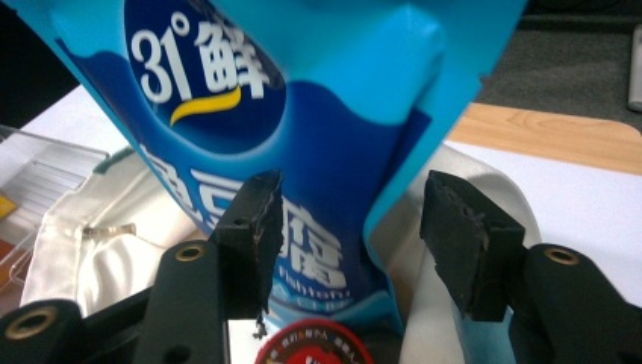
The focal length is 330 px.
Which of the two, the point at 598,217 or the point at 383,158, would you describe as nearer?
the point at 383,158

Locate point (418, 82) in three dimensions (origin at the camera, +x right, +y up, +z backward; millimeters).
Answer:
(24, 24, -79)

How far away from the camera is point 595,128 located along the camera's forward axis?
13.16 inches

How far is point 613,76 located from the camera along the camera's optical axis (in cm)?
119.3

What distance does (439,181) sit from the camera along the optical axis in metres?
0.093

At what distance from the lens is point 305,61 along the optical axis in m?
0.091

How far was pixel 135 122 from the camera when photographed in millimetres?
145

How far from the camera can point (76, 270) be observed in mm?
235

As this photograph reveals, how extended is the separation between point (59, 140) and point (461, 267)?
1.926 ft

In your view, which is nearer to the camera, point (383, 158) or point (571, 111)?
point (383, 158)

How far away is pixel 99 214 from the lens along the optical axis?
10.00 inches

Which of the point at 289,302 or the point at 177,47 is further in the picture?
the point at 289,302

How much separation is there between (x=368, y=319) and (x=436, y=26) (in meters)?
0.144

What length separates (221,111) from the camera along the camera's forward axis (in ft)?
0.386

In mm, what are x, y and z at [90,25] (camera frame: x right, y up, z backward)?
(-87, 59, -124)

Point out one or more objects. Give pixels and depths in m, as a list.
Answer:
- round red-lidded tin (315, 348): 0.166 m
- white tote bag (76, 251): 0.248 m
- tall blue snack bag (303, 91): 0.097 m

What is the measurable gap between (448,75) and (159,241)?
9.67 inches

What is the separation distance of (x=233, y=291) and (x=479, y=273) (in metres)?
0.056
